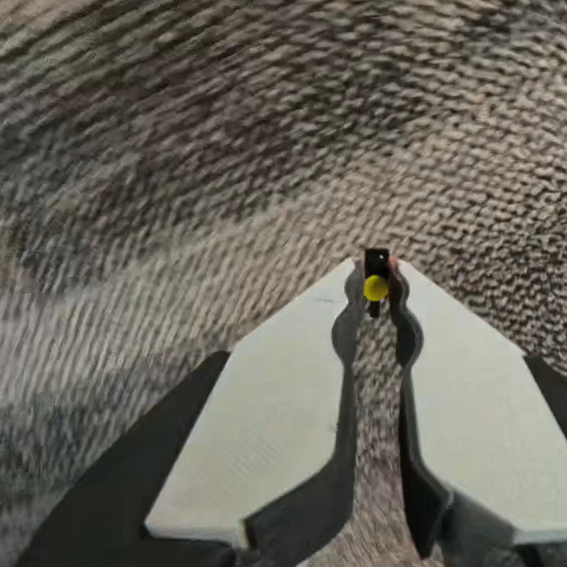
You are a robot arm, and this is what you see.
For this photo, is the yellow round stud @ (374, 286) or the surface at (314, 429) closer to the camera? I'd say the surface at (314, 429).
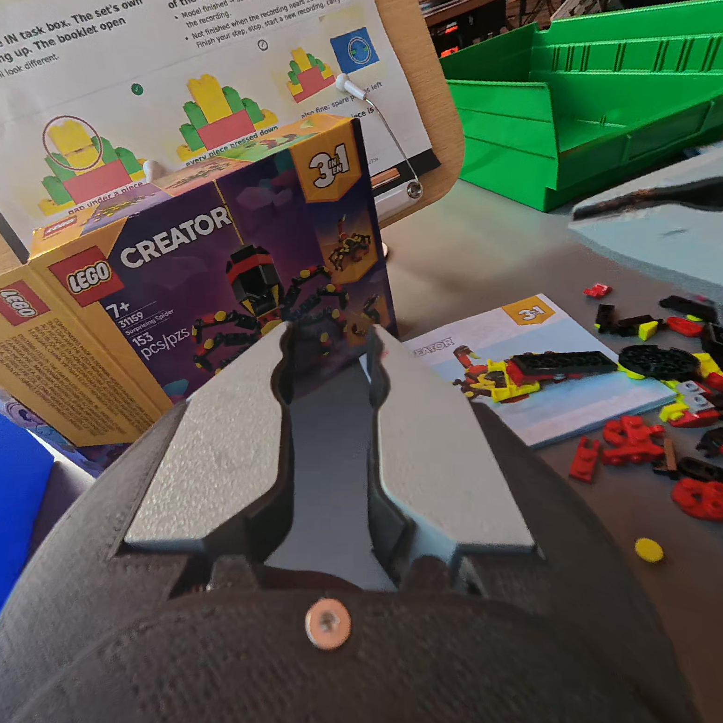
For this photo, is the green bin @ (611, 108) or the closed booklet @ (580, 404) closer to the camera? I'd say the closed booklet.
